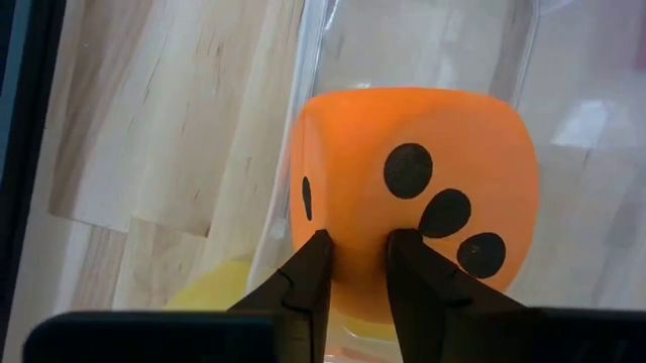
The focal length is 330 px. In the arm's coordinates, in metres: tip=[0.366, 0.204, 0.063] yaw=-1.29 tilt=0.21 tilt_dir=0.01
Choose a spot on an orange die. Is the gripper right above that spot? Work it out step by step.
Orange die: pixel (413, 187)
Spot straight below the gripper: (355, 241)
Gap right in the picture ≈ 0.015 m
Gap up in the picture ≈ 0.021 m
Picture right, in the arm's axes = (cos(yaw), sin(yaw)) = (cos(-1.29), sin(-1.29)) = (0.277, -0.961)
Picture up, in the arm's axes = (-sin(yaw), cos(yaw)) = (0.961, 0.277)
Move = gap right × picture right + gap up × picture up = 0.015 × (0.277, -0.961) + 0.021 × (0.961, 0.277) = (0.024, -0.009) m
Target = tip + move = (0.366, 0.204) + (0.024, -0.009) = (0.390, 0.195) m
Length of the move = √(0.024² + (-0.009)²) = 0.026 m
Lined up (within 0.02 m)? 0.026 ≥ 0.02, so no
